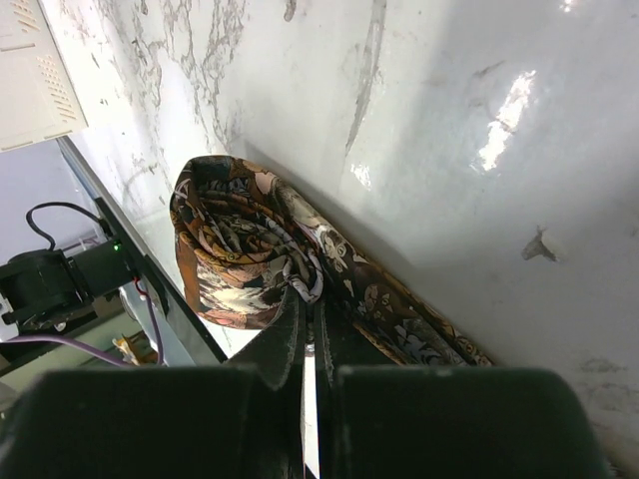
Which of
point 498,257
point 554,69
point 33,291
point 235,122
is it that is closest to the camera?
point 554,69

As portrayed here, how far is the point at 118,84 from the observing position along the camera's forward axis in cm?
25.0

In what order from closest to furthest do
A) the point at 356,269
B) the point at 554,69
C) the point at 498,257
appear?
1. the point at 554,69
2. the point at 498,257
3. the point at 356,269

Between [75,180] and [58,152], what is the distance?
0.195 feet

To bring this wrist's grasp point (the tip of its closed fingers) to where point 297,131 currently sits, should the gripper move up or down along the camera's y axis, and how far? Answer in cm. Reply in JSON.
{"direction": "up", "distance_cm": 5.5}

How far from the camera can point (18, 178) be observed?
66.7 cm

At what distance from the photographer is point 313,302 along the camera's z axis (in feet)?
0.409

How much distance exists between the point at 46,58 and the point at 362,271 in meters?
0.384

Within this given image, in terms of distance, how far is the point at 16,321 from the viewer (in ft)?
1.354

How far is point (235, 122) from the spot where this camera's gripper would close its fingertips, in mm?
73

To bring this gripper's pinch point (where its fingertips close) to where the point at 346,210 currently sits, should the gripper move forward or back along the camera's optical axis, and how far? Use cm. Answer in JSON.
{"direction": "back", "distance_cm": 2.9}

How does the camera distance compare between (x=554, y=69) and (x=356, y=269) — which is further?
(x=356, y=269)

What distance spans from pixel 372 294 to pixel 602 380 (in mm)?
56

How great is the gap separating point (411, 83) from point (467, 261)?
43 millimetres

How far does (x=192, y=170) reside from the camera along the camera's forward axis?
144 millimetres

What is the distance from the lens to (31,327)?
430 mm

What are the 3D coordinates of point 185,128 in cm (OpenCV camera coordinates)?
(-6.6, -5.6, 19.3)

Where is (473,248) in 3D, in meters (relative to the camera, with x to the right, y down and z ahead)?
(0.036, 0.002, 0.090)

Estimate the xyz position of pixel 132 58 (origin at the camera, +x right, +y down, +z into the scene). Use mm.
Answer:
(-100, -98, 209)

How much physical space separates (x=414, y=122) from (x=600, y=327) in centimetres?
5.6

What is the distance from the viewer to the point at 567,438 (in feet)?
0.100

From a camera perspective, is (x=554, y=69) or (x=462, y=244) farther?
(x=462, y=244)

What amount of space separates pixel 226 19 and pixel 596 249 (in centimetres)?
12.2

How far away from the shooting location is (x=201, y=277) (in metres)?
0.142

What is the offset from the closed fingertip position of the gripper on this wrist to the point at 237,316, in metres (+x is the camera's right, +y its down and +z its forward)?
(-0.029, 0.009, 0.002)

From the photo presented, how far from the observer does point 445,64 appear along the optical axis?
0.075 m

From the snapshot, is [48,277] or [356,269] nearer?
[356,269]
